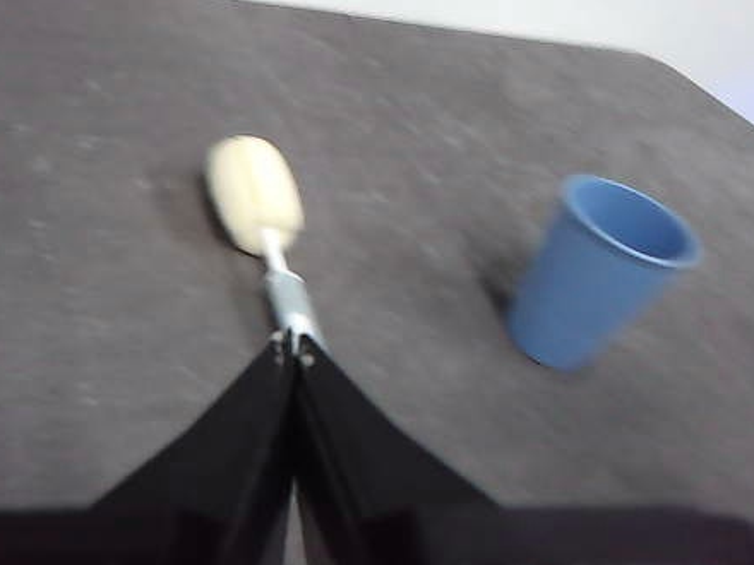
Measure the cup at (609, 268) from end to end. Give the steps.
Actual size ≈ 12.1 cm
Opposite edges: (566, 368), (642, 194)
Size in the image = √((642 - 566)² + (368 - 194)²) = 190 px
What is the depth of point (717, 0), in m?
1.120
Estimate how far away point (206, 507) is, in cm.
7.8
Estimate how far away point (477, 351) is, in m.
0.494
